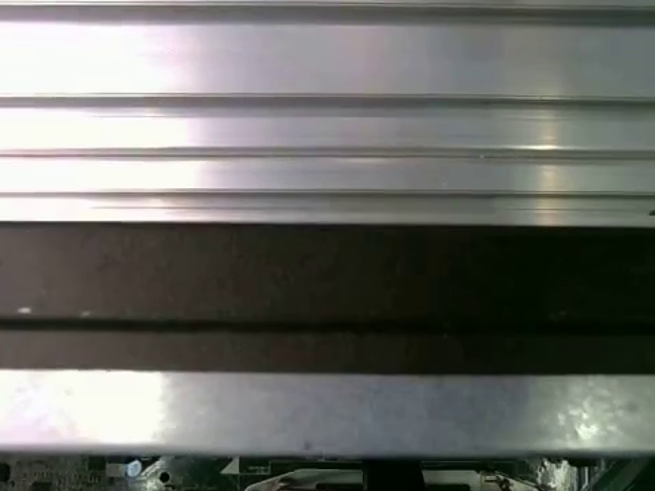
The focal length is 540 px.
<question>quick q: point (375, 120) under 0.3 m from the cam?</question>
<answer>yes</answer>
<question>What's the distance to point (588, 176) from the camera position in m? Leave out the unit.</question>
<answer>0.221</answer>
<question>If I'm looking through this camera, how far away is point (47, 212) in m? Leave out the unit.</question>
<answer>0.228</answer>
